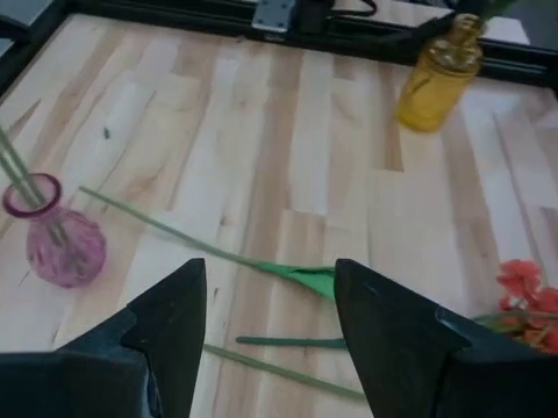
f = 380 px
If the yellow vase located at [438, 76] were slid straight up to the top edge of the photo, would it still be in the left half?
=> no
If paint floods the photo upward from the bottom, does the pink vase located at [59, 237] stay clear of it longer than the yellow vase located at [438, 76]?
=> no
Discarding the one that sits higher in the picture, which of the yellow vase located at [438, 76] or the pink vase located at [59, 237] is kept?
=> the pink vase
If this photo were cropped to just its right half, would most of the yellow vase located at [438, 76] survive the crop?
=> yes
The pink vase located at [59, 237] sits toward which compass direction, east or west, if this photo was taken with the camera level and looking south?
=> east
